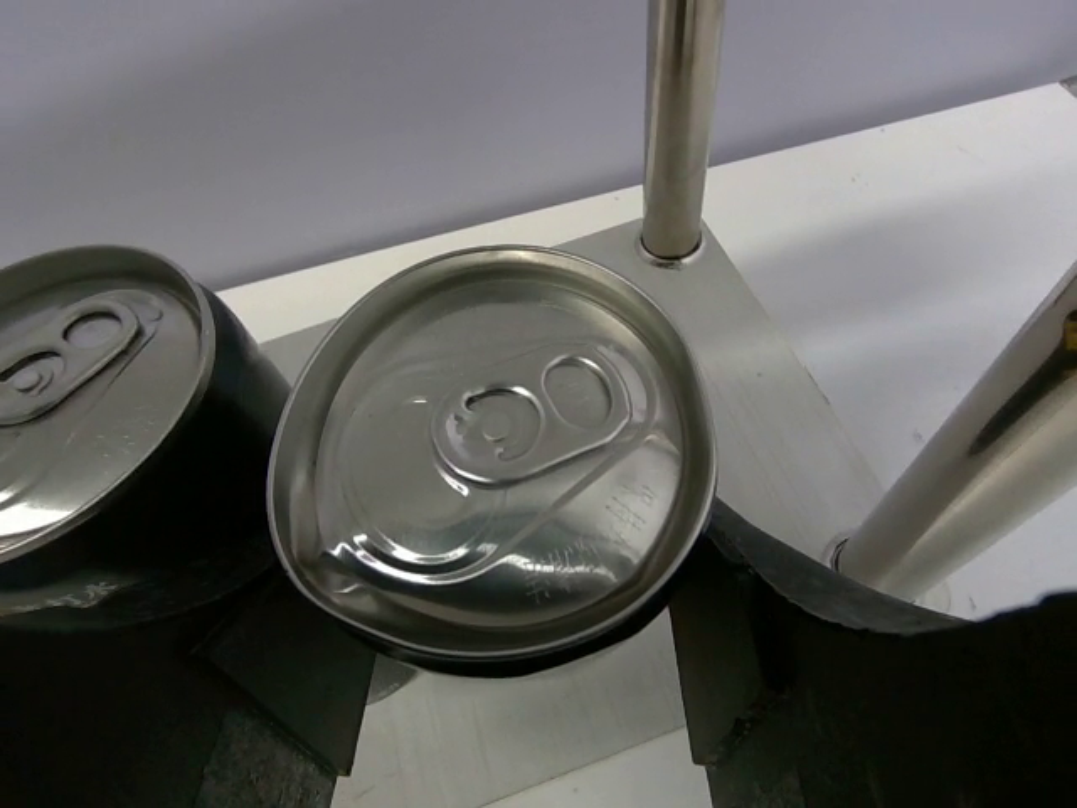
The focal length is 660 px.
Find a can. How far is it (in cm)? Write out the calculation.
Location: (492, 492)
Endpoints: (398, 658), (595, 263)
Size in pixels = √((595 − 398)² + (658 − 263)²) = 441 px
Physical size ≈ 6.5 cm
Depth = focal length × physical size / size in pixels = 660 × 6.5 / 441 = 9.7 cm
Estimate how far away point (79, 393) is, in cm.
9.2
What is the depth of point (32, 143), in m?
0.299
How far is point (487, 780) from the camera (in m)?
0.189
